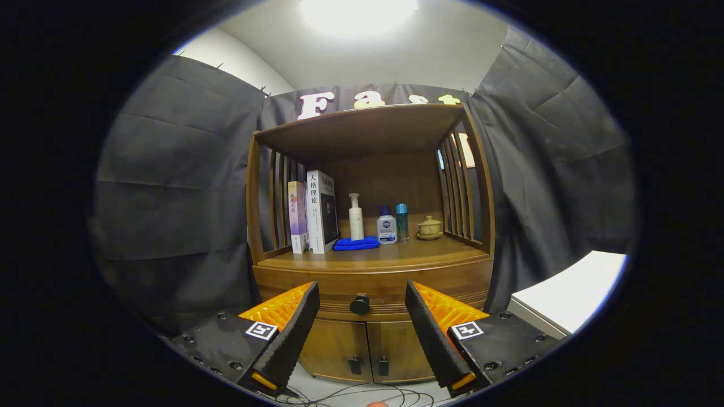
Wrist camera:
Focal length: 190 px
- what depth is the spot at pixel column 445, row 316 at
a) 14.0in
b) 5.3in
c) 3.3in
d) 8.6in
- c
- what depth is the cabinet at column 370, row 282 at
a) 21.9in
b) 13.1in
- b
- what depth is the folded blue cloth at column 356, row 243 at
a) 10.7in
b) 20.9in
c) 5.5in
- b
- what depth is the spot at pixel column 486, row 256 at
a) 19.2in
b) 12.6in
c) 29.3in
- b
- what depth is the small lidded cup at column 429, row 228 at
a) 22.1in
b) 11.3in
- a
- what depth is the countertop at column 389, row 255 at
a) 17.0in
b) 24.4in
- a
